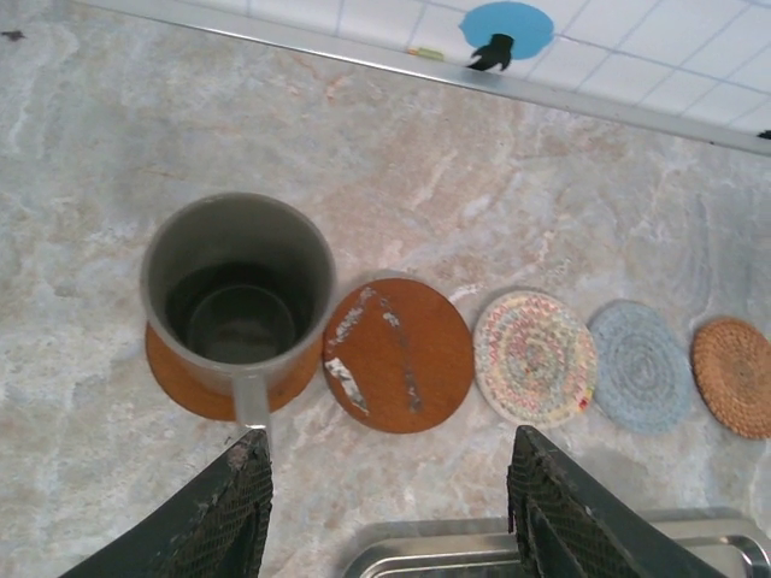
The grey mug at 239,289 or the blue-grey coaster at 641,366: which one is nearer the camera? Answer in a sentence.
For the grey mug at 239,289 versus the blue-grey coaster at 641,366, closer to the camera is the grey mug.
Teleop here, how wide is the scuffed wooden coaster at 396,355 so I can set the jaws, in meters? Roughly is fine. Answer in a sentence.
The physical width of the scuffed wooden coaster at 396,355 comes out to 0.11 m.
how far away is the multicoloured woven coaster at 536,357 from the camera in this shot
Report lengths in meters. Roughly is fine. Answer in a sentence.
The camera sees the multicoloured woven coaster at 536,357 at a depth of 0.36 m.
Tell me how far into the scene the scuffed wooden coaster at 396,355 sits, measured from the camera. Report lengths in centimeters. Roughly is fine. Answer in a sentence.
Seen from the camera, the scuffed wooden coaster at 396,355 lies at a depth of 33 cm.
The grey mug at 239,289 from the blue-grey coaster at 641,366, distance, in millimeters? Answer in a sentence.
Between the grey mug at 239,289 and the blue-grey coaster at 641,366, the distance is 323 mm.
